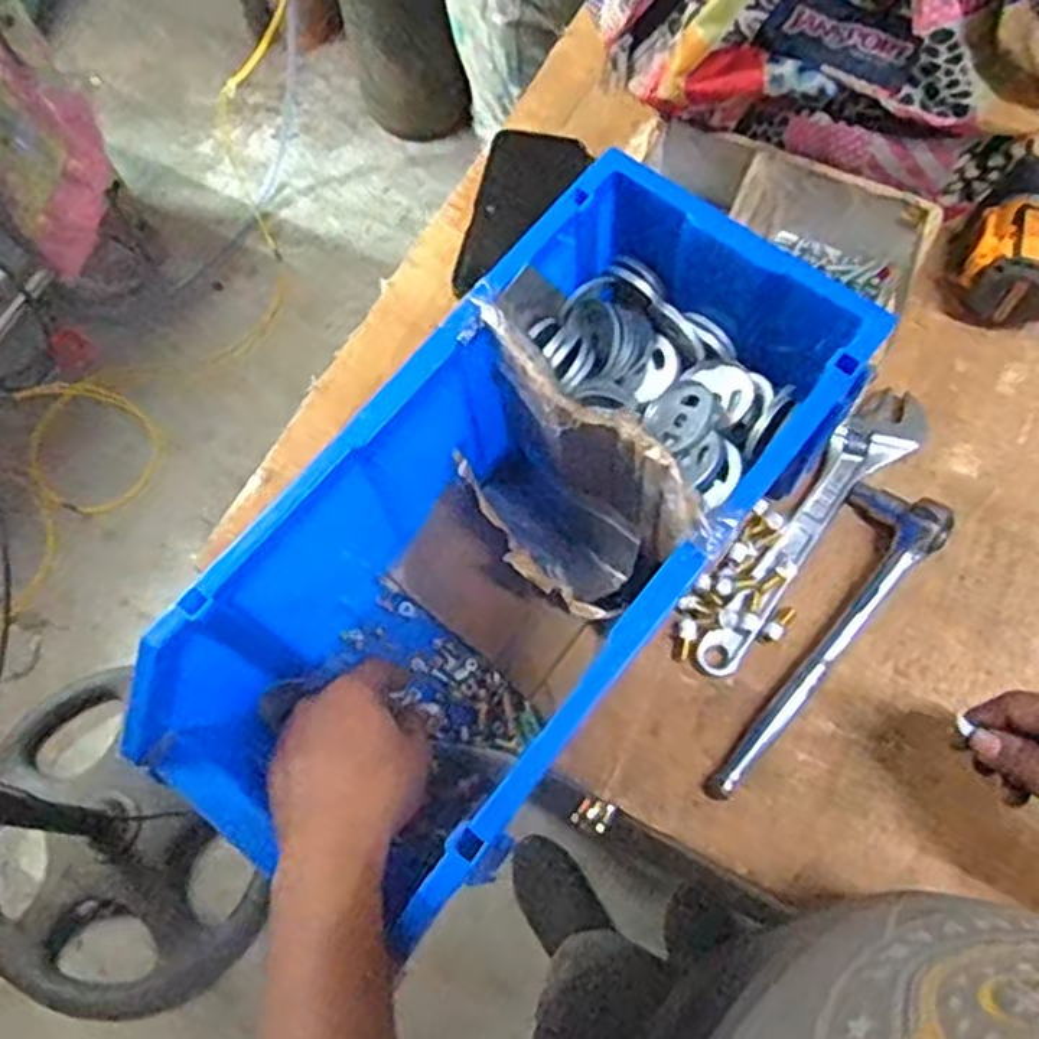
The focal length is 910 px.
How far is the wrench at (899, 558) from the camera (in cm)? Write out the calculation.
Edges: (884, 490), (728, 798)
Real size across the line of sight ≈ 22.9 cm
Size in the image = √((884 − 728)² + (798 − 490)²) = 345 px
Depth = focal length × real size / size in the image = 910 × 22.9 / 345 = 60.4 cm
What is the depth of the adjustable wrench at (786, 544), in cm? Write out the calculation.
Edges: (914, 398), (691, 665)
Real size across the line of sight ≈ 24.3 cm
Size in the image = √((914 − 691)² + (665 − 398)²) = 348 px
Depth = focal length × real size / size in the image = 910 × 24.3 / 348 = 63.5 cm
